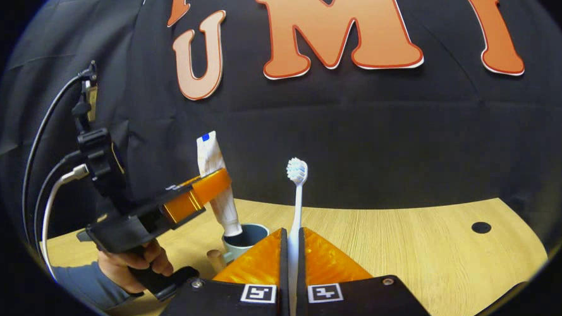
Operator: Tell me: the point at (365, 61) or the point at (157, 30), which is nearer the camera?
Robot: point at (365, 61)
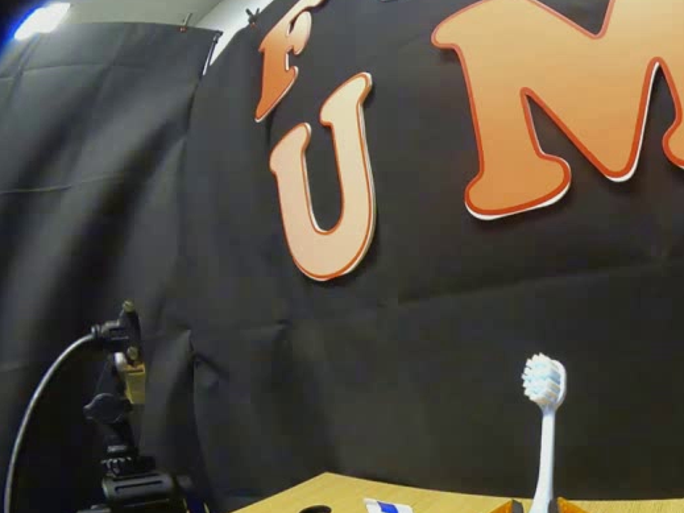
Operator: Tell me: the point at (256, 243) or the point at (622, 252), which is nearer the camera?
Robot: point at (622, 252)
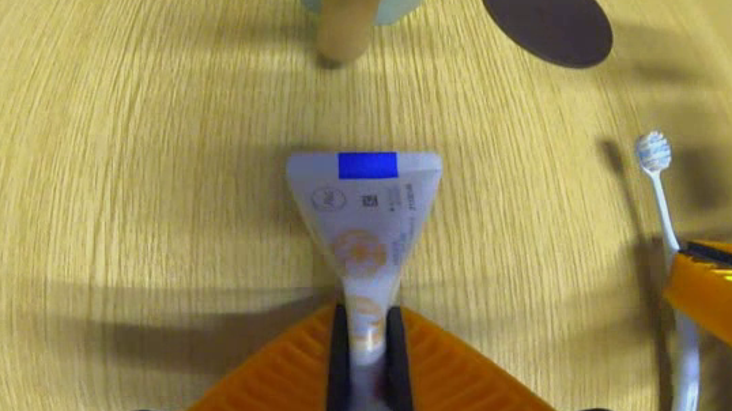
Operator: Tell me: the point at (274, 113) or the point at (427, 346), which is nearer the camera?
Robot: point at (427, 346)
